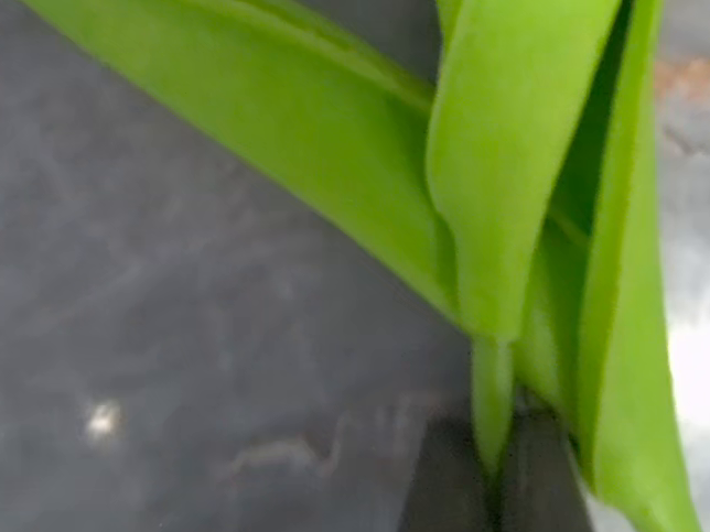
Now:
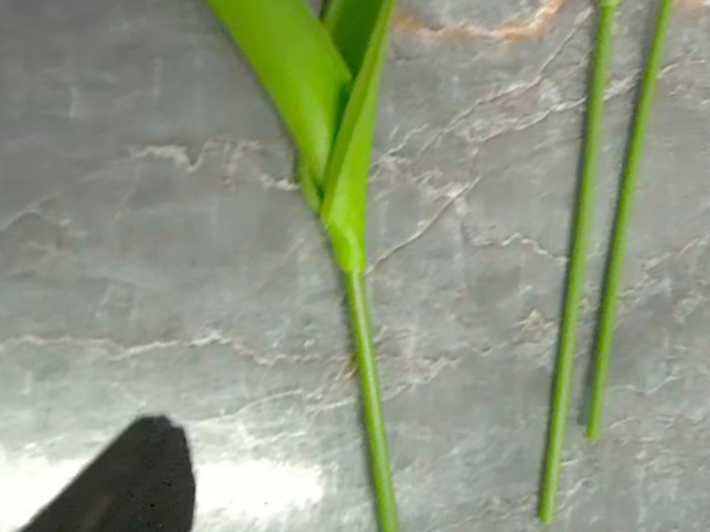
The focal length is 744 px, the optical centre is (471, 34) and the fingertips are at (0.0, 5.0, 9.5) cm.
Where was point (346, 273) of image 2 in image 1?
out of view
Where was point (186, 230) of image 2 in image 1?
out of view
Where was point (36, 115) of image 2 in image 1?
[41, 455]
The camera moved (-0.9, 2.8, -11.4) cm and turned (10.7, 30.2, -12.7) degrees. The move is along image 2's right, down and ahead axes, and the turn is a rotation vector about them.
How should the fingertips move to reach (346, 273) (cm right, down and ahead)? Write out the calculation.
Match in image 1: out of view, so can't triangulate
Depth by eye ≈ 19.8 cm
Right of the camera ≈ -3.3 cm
Down from the camera ≈ 6.0 cm
Offset = (right, down, depth) − fingertips = (-3.3, 6.0, 19.8) − (0.0, 5.0, 9.5) = (-3.3, 1.0, 10.3) cm
If I closed now, would that point be between the fingertips? no
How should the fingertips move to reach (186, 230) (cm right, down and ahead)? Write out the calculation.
Match in image 1: out of view, so can't triangulate
Depth by eye ≈ 17.4 cm
Right of the camera ≈ -6.7 cm
Down from the camera ≈ 4.3 cm
Offset = (right, down, depth) − fingertips = (-6.7, 4.3, 17.4) − (0.0, 5.0, 9.5) = (-6.7, -0.7, 7.9) cm
If I closed now, would that point be between the fingertips? no
